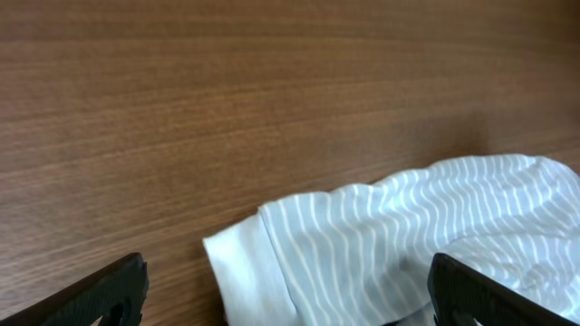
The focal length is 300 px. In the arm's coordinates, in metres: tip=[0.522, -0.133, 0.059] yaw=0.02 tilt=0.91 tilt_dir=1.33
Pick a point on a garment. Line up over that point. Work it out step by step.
Garment: at (321, 263)
Spot straight below the gripper: (249, 275)
Offset right in the picture ≈ 0.041 m
Offset up in the picture ≈ 0.008 m
Picture right, in the arm's axes = (cos(yaw), sin(yaw)) = (cos(0.02), sin(0.02)) = (1.000, 0.020)
Picture up, in the arm's axes = (-sin(yaw), cos(yaw)) = (-0.020, 1.000)
Move = offset right × picture right + offset up × picture up = 0.041 × (1.000, 0.020) + 0.008 × (-0.020, 1.000) = (0.041, 0.009) m
Target = tip + move = (0.522, -0.133) + (0.041, 0.009) = (0.563, -0.124) m
Length of the move = √(0.041² + 0.009²) = 0.042 m
Lined up already (within 0.02 m)? 0.042 ≥ 0.02, so no
